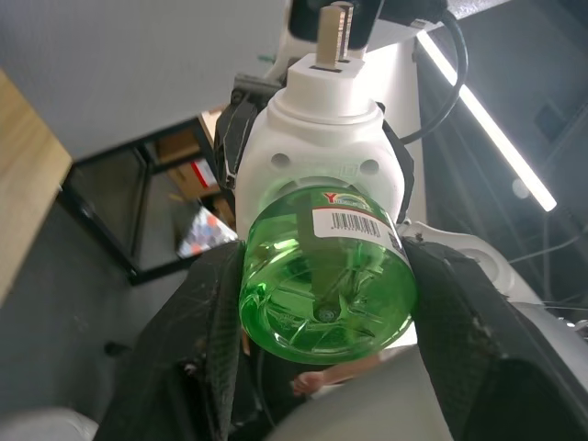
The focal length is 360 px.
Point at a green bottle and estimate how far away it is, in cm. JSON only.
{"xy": [329, 288], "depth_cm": 8.2}
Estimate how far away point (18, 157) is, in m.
0.400
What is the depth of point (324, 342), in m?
0.091
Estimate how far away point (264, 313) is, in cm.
8.5
